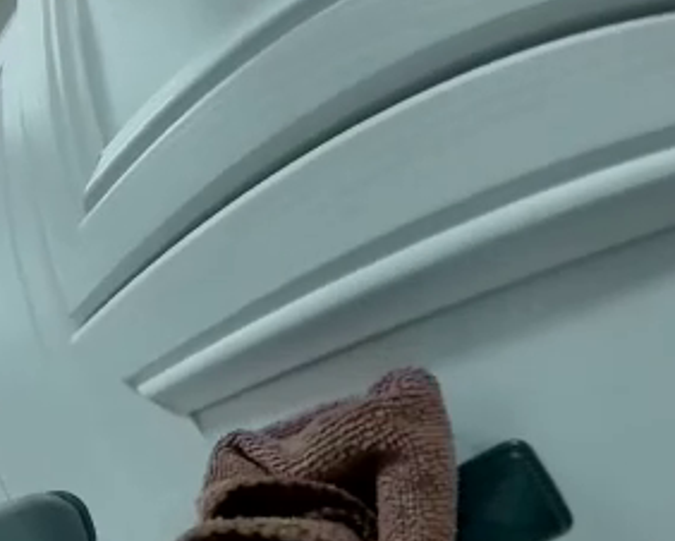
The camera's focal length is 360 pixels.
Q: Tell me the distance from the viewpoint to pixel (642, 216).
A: Roughly 7 cm.
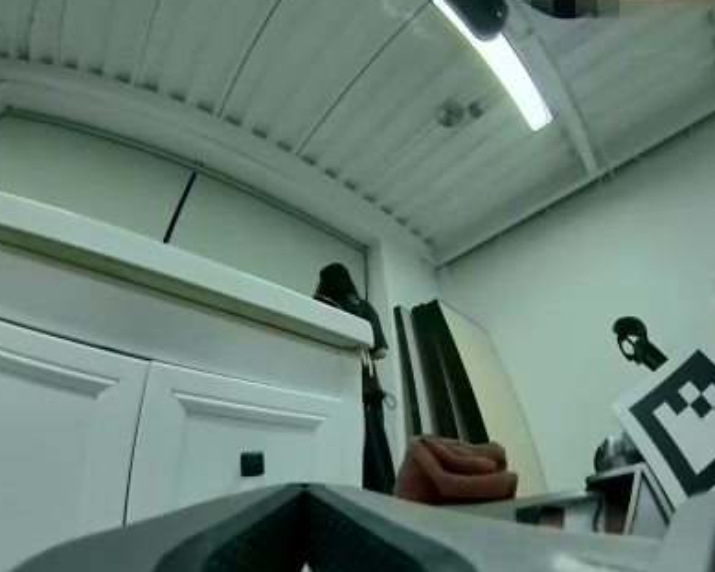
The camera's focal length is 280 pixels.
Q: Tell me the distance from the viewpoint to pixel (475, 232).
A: Roughly 304 cm.
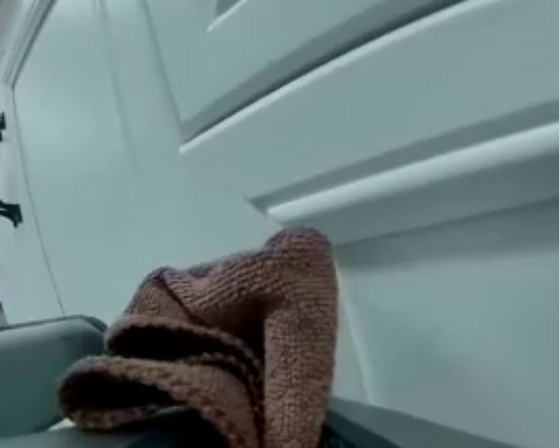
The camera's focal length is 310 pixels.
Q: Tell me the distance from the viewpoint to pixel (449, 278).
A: Roughly 8 cm.
